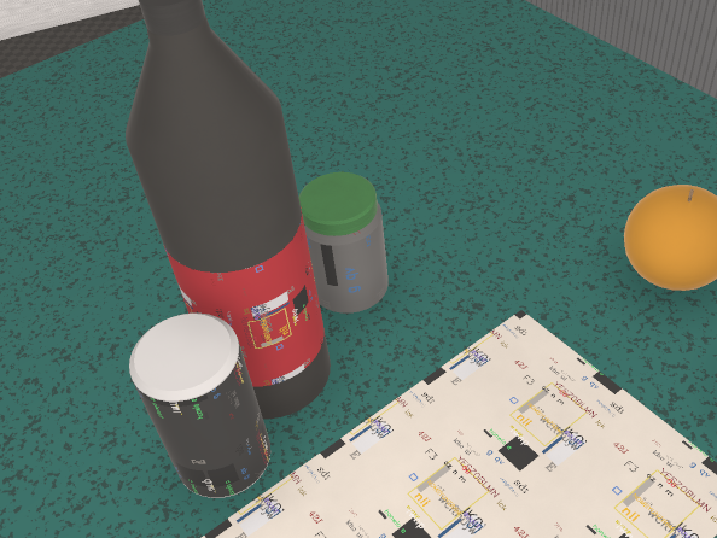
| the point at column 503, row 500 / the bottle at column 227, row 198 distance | 26.7 cm. |
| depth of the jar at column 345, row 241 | 61.0 cm. |
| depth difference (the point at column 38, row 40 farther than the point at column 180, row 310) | 189.6 cm. |
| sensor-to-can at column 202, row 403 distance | 49.0 cm. |
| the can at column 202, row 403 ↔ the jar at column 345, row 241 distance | 17.5 cm. |
